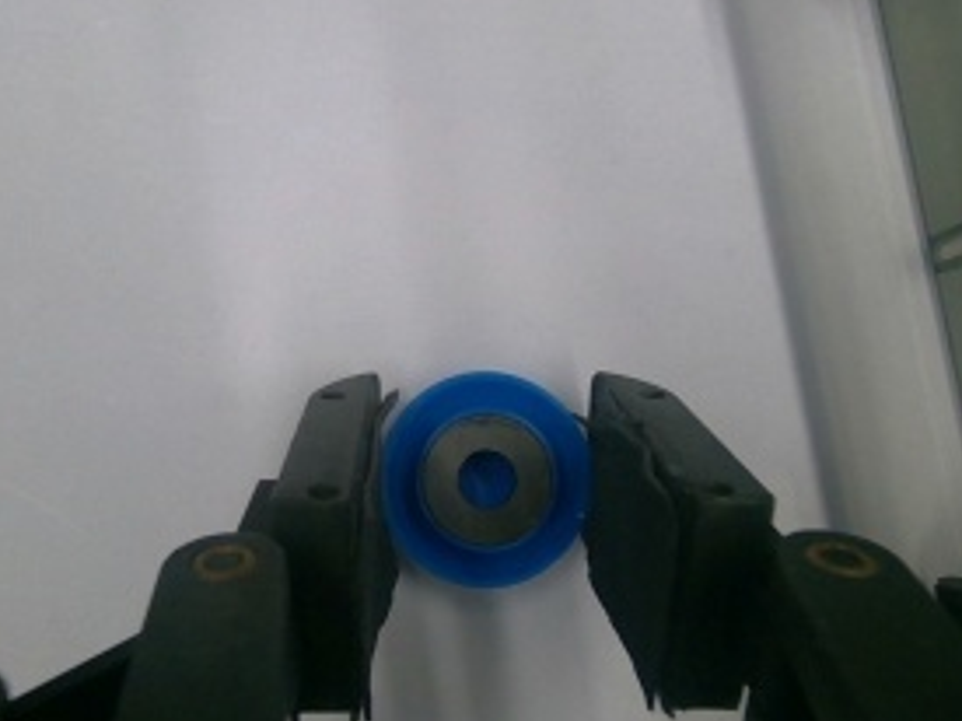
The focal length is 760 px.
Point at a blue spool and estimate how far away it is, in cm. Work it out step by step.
Position in the image: (484, 446)
Endpoints: (486, 372), (486, 586)
Apparent size = 586 - 372 = 214 px
True size: about 2.9 cm
Depth = focal length * true size / apparent size = 760 * 2.9 / 214 = 10.3 cm
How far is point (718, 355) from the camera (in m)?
0.111
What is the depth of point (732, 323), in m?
0.111
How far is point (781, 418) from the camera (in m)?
0.110
